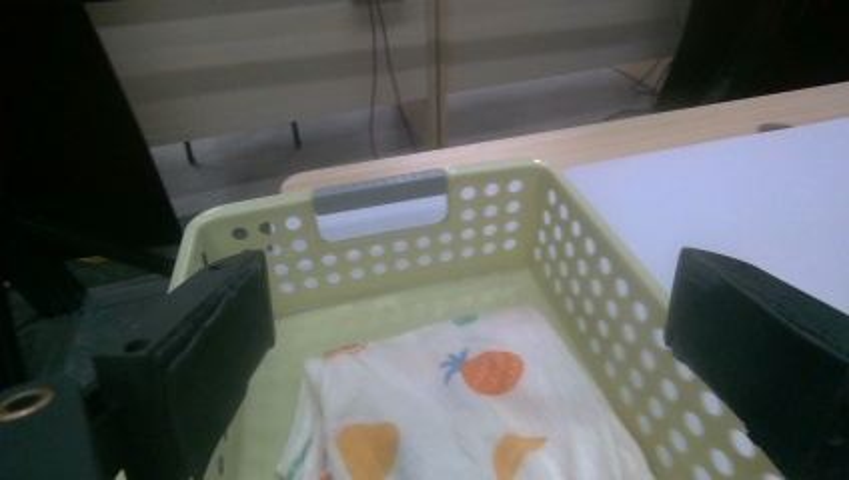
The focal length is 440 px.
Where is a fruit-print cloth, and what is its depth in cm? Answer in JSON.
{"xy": [463, 399], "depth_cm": 21.5}
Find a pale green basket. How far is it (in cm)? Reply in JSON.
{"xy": [519, 247], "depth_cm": 29.9}
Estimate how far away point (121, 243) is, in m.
1.12
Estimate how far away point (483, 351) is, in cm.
23.6
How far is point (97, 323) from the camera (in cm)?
113.9
